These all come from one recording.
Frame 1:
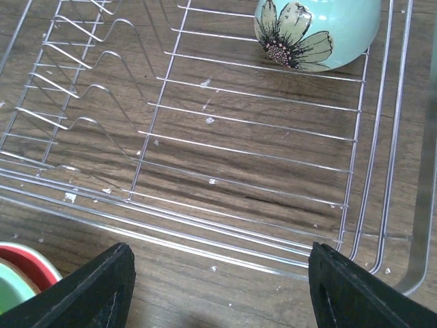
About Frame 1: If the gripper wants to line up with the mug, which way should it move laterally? right
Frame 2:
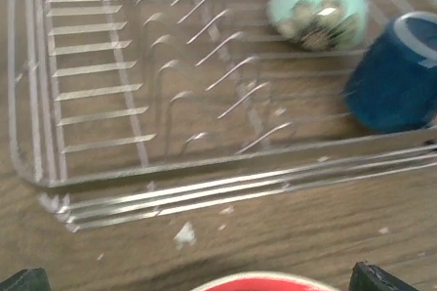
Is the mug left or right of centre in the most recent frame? right
